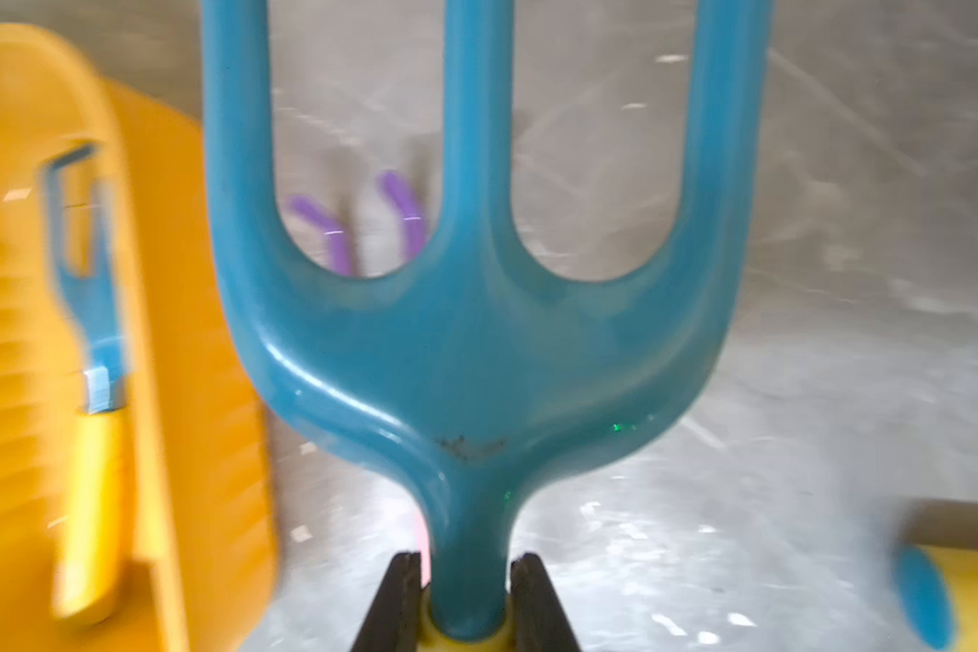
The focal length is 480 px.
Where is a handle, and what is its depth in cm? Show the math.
Position in the image: (97, 524)
Opposite edges: (83, 624), (110, 411)
Size in the image = √((110 − 83)² + (624 − 411)²) = 215 px
Real size ≈ 9.9 cm
Depth = focal length × real size / size in the image = 480 × 9.9 / 215 = 22.1 cm
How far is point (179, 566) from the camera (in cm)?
15.6
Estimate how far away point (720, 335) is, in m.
0.074
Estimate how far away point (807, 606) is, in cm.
16.0
